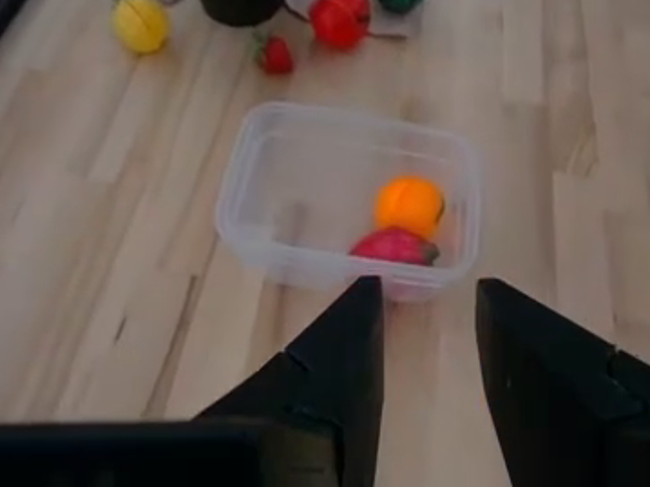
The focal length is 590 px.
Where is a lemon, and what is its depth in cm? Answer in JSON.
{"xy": [140, 19], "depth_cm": 52.9}
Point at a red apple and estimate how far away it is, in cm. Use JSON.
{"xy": [337, 17], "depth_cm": 55.2}
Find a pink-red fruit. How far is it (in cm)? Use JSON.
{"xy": [393, 248], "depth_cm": 41.8}
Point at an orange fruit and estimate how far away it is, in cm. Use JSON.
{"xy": [411, 205], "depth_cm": 44.5}
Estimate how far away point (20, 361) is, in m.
0.399
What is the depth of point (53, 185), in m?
0.470
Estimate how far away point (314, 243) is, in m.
0.474
